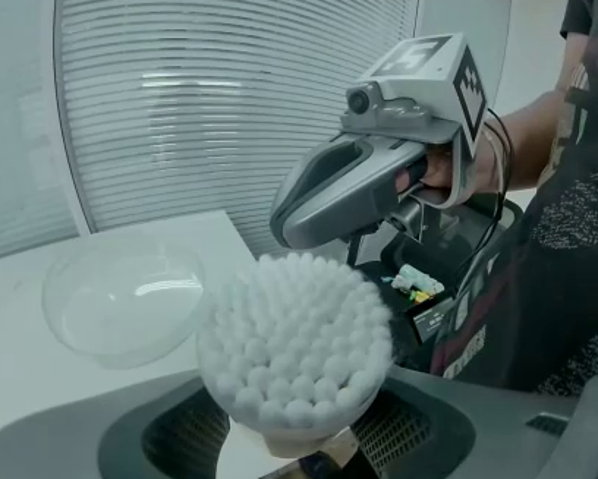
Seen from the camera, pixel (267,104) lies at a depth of 56.7 cm.
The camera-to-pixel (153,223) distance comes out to 51.4 cm.
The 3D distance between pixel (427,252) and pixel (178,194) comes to 104.3 cm.
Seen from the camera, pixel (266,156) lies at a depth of 64.2 cm.
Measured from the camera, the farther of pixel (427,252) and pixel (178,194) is pixel (427,252).
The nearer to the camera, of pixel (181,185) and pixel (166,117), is pixel (166,117).
